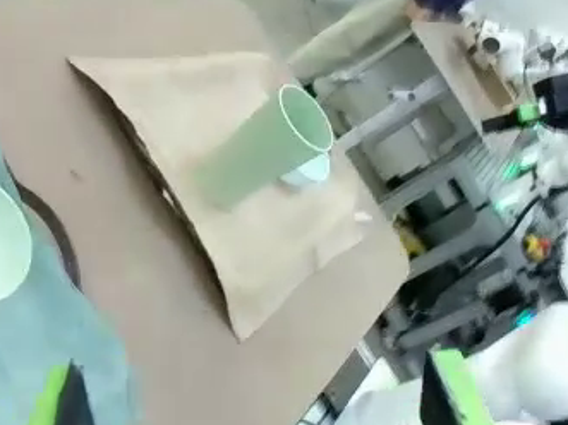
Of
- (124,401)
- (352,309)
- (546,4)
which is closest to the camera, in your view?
(124,401)

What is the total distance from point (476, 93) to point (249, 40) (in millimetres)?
1378

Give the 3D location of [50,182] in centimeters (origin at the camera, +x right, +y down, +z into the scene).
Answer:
(-23.2, -2.8, 59.0)

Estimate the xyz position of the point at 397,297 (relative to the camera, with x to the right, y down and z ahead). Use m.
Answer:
(0.479, 0.363, 2.600)

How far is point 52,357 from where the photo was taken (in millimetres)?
489

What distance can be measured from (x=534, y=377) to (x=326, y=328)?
11.34 inches

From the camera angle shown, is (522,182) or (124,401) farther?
(522,182)

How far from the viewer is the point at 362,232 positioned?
1.020 m

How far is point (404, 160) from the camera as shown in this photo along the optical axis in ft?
11.488

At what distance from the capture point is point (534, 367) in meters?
0.766

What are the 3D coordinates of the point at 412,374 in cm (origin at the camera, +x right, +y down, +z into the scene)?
(56.5, 72.1, 265.6)

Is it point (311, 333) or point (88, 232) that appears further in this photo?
point (311, 333)

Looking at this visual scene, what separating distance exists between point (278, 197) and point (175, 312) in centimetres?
28.0

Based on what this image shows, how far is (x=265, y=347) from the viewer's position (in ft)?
2.335

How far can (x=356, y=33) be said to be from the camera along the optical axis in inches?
129.60

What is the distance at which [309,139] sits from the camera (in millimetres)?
717

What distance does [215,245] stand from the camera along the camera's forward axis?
0.723 m

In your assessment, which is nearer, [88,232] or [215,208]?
[88,232]

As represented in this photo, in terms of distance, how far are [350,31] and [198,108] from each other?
8.744ft

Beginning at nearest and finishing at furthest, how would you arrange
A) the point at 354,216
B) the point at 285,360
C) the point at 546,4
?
the point at 285,360, the point at 354,216, the point at 546,4

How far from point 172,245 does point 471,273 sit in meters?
1.973

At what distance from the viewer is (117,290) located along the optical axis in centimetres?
59.2

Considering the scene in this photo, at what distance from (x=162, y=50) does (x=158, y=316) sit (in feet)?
1.311
